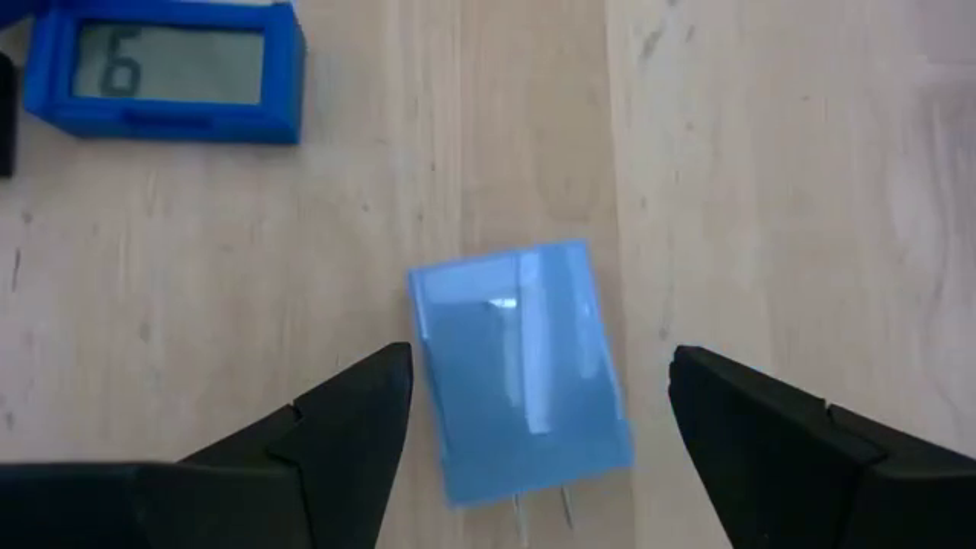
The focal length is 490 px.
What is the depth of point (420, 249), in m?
0.136
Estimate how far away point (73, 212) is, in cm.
12.8
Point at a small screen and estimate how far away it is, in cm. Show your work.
Pixel: (170, 69)
Opposite edges: (79, 58), (260, 67)
Size in the image = sqrt((260 - 79)^2 + (67 - 58)^2) = 181 px
True size: about 4.4 cm
Distance from the camera = focal length * true size / size in the image = 490 * 4.4 / 181 = 11.9 cm
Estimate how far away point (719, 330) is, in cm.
14.1
